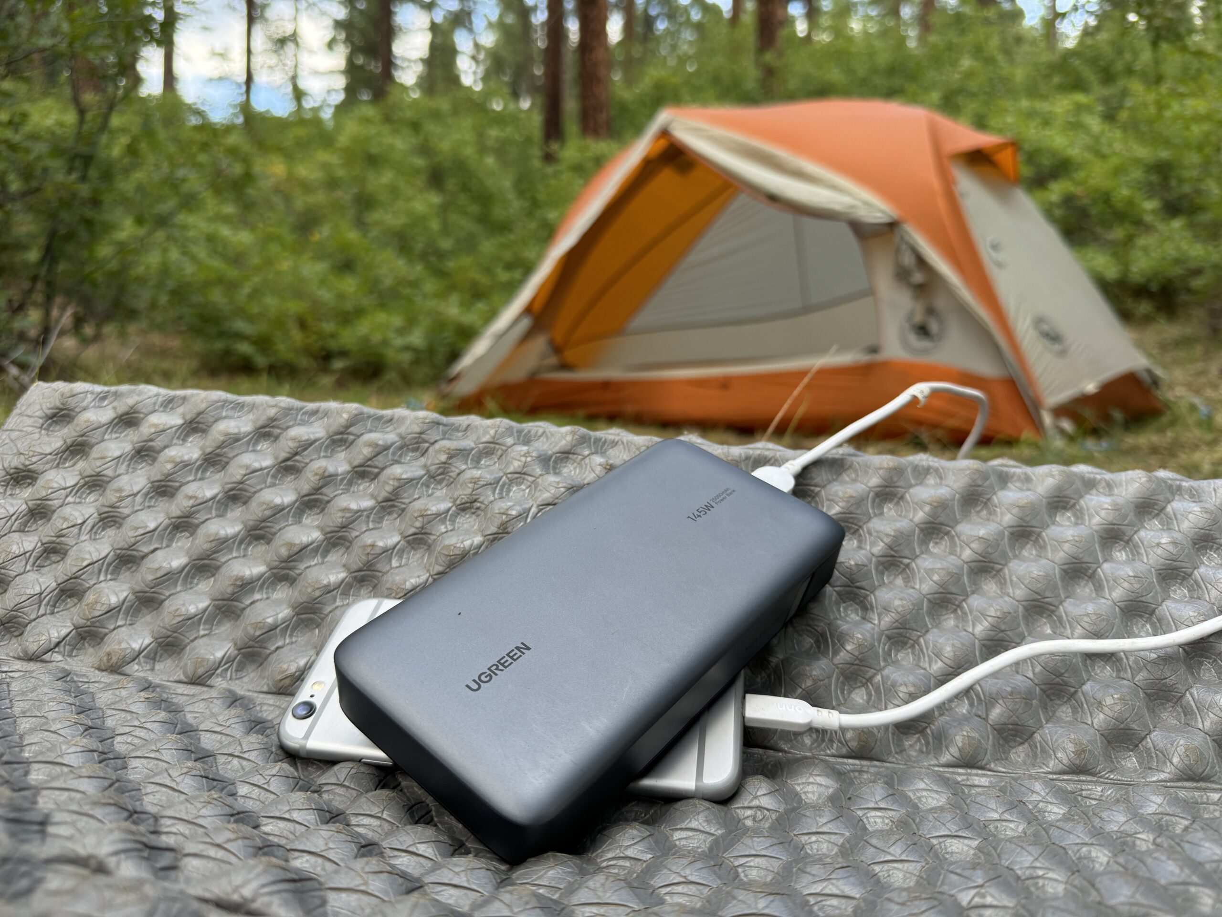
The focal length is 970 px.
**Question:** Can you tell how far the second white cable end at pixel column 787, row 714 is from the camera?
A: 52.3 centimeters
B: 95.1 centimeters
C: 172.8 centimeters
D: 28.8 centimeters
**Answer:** D

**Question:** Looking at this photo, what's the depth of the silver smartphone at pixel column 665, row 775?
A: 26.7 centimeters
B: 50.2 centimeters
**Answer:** A

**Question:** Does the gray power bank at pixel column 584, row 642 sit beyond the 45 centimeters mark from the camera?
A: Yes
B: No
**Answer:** B

